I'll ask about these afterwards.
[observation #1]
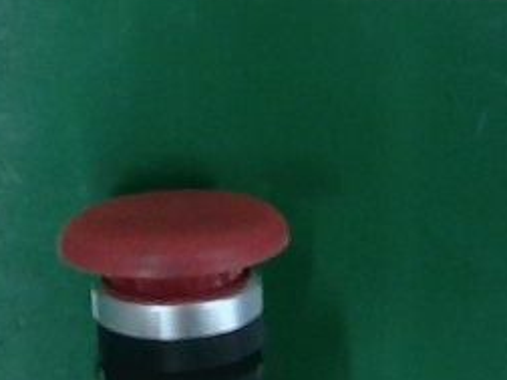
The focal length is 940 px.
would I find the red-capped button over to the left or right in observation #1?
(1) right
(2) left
(2)

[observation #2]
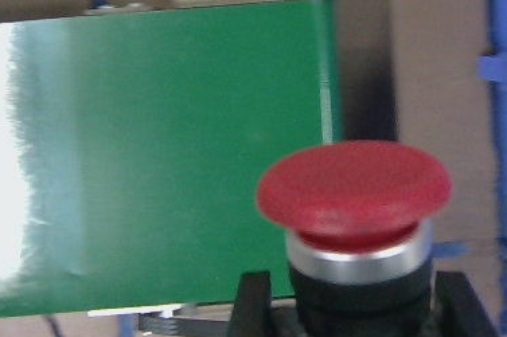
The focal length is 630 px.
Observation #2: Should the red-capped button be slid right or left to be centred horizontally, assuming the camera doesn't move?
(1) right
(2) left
(2)

